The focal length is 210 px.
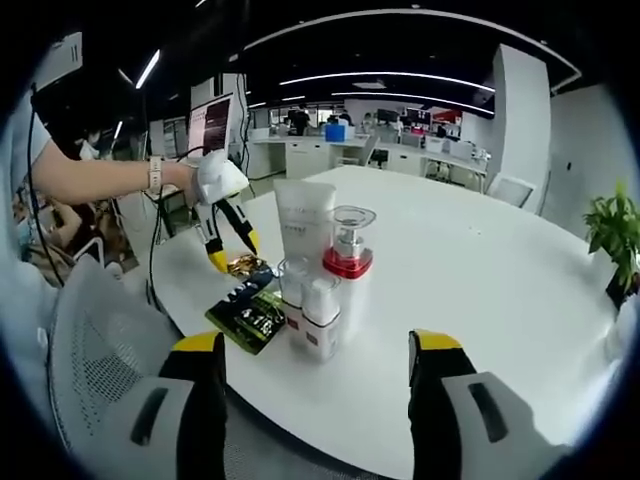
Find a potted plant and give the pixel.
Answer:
(617, 235)

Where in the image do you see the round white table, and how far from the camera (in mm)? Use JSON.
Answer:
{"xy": [480, 290], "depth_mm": 291}

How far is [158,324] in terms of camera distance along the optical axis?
0.217 meters

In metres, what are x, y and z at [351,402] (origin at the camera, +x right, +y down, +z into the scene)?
(0.035, 0.168, 0.169)

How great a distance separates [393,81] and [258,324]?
590.0 centimetres

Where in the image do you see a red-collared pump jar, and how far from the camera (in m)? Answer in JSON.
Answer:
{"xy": [347, 252], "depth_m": 0.172}

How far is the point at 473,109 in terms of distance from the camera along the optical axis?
137.47 inches

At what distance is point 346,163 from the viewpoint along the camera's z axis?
8.714 ft

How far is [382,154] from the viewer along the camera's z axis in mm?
2383

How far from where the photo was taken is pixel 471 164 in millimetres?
2048

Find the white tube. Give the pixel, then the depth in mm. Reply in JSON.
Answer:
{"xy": [305, 222], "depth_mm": 187}

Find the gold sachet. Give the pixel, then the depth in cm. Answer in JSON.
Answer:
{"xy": [245, 265], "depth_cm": 37.6}

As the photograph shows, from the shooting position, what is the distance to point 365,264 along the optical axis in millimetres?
175

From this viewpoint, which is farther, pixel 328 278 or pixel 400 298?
pixel 400 298

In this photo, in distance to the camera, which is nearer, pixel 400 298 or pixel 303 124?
pixel 400 298

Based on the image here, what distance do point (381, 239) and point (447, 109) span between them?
5.736 metres

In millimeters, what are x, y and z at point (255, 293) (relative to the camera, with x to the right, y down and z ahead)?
(-96, 82, 309)

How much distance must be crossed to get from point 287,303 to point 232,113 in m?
0.582

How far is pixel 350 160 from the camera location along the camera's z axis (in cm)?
256.8

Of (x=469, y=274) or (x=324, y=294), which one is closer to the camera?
(x=324, y=294)

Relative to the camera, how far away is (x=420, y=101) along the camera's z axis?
13.370 ft

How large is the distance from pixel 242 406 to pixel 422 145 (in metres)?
4.386
